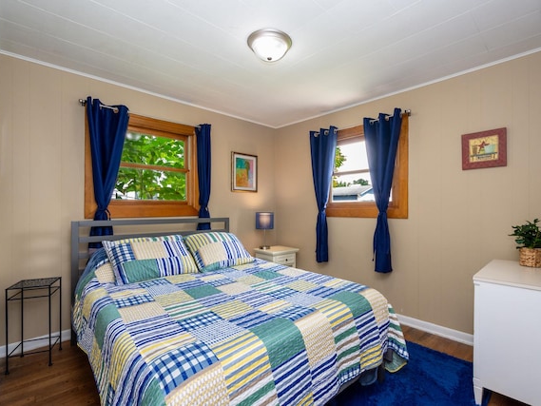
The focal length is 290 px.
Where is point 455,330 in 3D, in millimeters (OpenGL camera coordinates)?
(1721, -1181, -2596)

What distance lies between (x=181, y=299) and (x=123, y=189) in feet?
5.66

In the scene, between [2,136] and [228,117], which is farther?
[228,117]

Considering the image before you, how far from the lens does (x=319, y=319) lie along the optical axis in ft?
5.16

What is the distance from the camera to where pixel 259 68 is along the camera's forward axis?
259cm

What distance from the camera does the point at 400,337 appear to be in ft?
6.46

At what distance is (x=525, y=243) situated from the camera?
2.01m

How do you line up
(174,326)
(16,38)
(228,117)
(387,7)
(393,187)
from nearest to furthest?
(174,326) < (387,7) < (16,38) < (393,187) < (228,117)

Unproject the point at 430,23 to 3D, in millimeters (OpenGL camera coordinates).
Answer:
(1076, 1207, -1890)

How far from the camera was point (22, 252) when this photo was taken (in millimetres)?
2508

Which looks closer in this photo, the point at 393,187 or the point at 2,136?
the point at 2,136

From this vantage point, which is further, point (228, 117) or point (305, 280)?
point (228, 117)

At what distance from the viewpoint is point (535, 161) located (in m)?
2.20

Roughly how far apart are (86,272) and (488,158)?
357cm

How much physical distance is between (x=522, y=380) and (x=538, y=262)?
0.82 meters

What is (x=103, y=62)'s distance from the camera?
8.31ft

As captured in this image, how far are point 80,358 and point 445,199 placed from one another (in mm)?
3463

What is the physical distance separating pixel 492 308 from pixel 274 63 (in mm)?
2423

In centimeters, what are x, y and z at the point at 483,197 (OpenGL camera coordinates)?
(188, 5, -246)

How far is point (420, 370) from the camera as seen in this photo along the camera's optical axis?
212 cm

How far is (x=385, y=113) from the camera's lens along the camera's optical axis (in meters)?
3.10

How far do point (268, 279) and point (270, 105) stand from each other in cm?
214

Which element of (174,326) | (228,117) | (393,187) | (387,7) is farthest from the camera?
(228,117)
